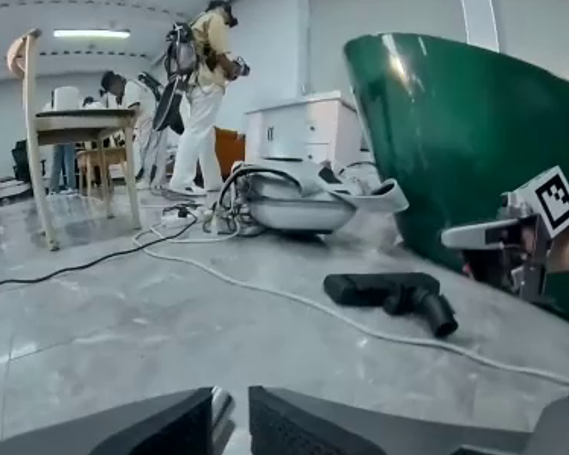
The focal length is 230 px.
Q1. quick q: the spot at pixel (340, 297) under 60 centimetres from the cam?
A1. yes

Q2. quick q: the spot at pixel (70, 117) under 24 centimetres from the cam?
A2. no

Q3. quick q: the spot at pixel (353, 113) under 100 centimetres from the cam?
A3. no

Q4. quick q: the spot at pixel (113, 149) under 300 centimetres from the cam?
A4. yes

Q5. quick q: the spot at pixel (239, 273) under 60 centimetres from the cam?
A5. yes

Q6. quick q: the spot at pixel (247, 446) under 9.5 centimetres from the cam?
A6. no

